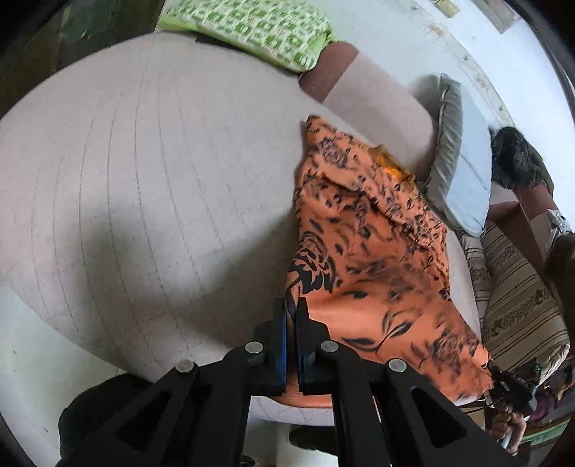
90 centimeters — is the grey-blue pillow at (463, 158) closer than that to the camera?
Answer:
Yes
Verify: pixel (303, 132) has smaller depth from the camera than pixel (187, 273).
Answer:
No
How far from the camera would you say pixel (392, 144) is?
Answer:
58.4 centimeters
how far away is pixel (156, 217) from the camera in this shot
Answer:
17.1 centimeters
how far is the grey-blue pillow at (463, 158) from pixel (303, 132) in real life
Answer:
53.6 centimeters
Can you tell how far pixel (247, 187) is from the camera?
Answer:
24.1 centimeters
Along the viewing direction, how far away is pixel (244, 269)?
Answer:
19.7 centimeters
